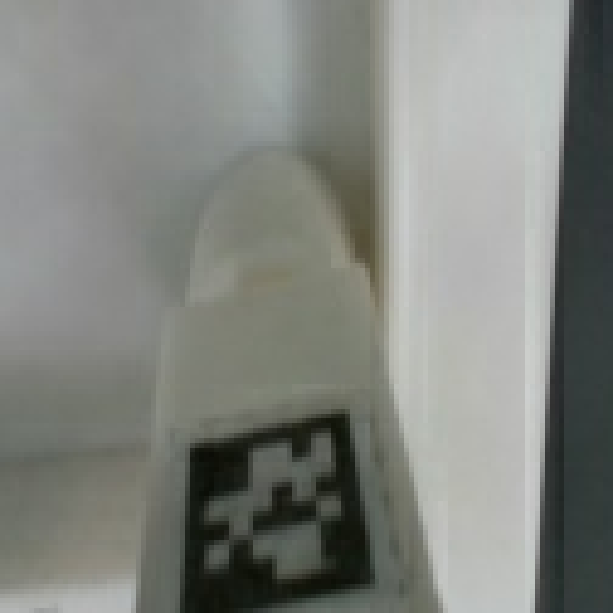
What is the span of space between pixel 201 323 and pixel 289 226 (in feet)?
0.092

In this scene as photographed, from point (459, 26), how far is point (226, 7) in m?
0.046

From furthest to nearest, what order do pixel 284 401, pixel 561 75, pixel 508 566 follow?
pixel 508 566 > pixel 561 75 > pixel 284 401

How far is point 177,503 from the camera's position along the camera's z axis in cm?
8.6

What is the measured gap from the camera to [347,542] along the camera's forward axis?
8.1cm

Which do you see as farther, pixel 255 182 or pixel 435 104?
pixel 255 182

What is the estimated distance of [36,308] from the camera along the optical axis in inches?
6.01

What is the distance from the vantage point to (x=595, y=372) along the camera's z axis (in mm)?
163

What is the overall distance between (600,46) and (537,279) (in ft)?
0.126

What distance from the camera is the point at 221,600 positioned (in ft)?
0.256

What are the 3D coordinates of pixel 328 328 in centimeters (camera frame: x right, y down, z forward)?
(0.3, 0.2, 10.3)

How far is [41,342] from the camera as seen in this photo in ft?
0.507

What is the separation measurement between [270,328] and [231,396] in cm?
1.0

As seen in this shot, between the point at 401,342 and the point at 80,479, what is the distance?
0.072 metres

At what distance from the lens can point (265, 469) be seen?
8.9cm

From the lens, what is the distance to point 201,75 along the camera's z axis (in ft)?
0.468

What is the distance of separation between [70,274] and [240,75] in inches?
1.61

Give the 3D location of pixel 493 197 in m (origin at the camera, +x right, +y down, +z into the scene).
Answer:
(0.029, -0.010, 0.121)

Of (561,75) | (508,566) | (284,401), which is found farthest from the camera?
(508,566)

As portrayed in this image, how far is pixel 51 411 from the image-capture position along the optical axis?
15.8cm

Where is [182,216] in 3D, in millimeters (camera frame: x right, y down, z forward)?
(-24, -10, 149)

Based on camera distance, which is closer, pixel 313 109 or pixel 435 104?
pixel 435 104

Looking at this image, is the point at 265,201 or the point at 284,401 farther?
the point at 265,201
